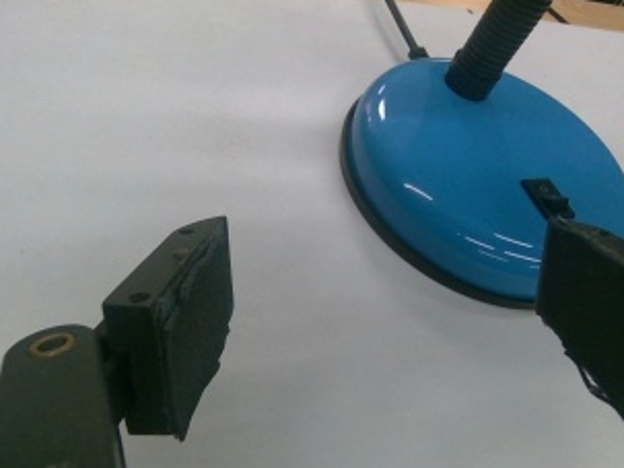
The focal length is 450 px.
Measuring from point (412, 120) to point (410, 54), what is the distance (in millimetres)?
84

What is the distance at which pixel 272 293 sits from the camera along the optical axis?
0.15 meters

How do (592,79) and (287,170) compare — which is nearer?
(287,170)

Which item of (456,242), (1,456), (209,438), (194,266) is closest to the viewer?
(1,456)

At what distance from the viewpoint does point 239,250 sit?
0.16 m

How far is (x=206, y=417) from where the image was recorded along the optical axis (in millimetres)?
126

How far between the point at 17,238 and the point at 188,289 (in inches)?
4.05

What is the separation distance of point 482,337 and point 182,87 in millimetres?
169

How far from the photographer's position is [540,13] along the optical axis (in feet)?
0.60

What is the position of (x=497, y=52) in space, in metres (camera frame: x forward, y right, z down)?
(0.195, 0.083, -0.081)

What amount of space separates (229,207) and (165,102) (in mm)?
65

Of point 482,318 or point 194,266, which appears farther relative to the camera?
point 482,318

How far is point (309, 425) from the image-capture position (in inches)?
5.11

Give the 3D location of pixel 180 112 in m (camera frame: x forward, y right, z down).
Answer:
(0.199, -0.057, -0.053)

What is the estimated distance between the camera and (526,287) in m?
0.17

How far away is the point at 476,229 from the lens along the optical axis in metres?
0.16

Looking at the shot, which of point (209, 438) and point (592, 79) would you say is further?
point (592, 79)

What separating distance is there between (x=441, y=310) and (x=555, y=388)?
4.9 centimetres

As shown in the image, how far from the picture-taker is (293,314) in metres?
0.15

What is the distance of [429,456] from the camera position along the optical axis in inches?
5.17

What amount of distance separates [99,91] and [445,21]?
238mm

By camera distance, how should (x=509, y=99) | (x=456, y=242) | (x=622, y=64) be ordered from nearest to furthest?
(x=456, y=242)
(x=509, y=99)
(x=622, y=64)

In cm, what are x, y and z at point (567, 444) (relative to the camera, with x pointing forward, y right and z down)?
(14.3, 8.6, 7.1)
